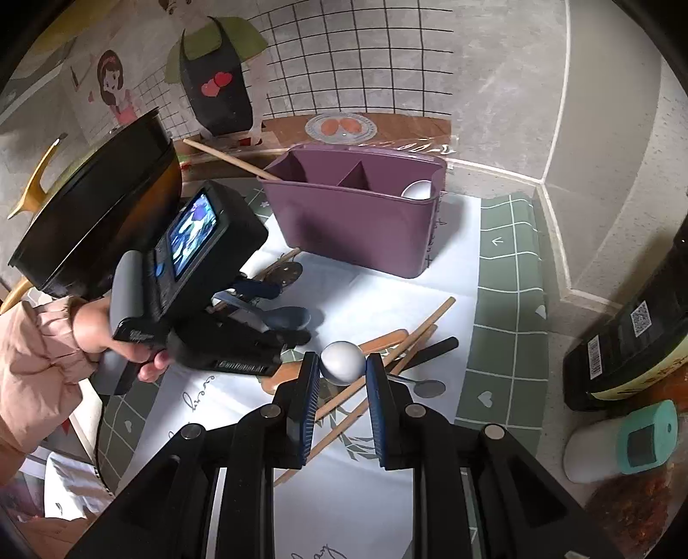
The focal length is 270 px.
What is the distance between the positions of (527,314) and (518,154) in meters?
0.224

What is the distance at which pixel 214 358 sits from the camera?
157 mm

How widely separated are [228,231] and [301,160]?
21.8 centimetres

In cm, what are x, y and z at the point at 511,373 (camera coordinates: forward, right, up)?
(20.2, 15.8, -7.6)

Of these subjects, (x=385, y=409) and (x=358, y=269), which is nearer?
(x=385, y=409)

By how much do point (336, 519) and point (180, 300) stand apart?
0.203 metres

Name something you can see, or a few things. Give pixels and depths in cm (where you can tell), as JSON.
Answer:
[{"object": "white utensil", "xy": [416, 189], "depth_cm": 25.8}, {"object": "blue spoon", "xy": [288, 318], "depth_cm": 27.9}, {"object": "purple caddy", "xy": [353, 227], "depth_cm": 25.7}, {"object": "black pan", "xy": [99, 206]}, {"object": "dark bottle", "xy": [632, 336]}, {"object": "white spoon", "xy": [342, 361], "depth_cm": 11.5}]

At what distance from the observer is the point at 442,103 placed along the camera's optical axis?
263mm

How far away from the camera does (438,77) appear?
233 mm

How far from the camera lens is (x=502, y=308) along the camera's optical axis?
9.54 inches

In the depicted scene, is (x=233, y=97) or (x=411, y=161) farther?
(x=233, y=97)

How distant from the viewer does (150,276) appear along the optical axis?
0.505ft

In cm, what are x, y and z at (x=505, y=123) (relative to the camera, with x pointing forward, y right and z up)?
(24.3, 21.2, 21.9)

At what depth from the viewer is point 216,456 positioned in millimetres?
62

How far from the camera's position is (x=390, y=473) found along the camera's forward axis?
0.173 meters

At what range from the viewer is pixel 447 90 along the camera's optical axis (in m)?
0.244

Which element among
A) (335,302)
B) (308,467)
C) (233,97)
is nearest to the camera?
(308,467)

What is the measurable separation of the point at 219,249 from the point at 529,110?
1.229ft
